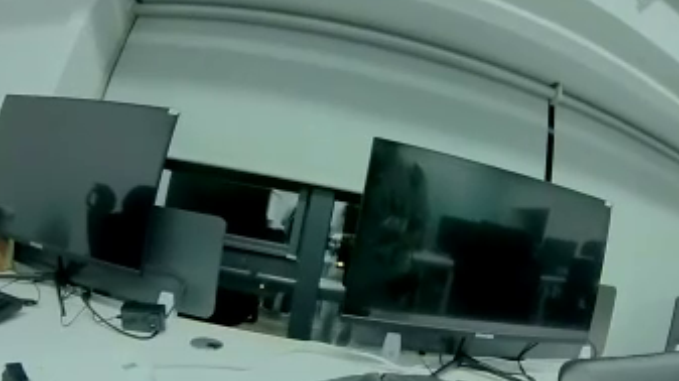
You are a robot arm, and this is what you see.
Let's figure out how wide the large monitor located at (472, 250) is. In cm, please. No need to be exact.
Just about 35 cm.
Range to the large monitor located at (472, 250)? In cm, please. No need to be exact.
That's 58 cm.
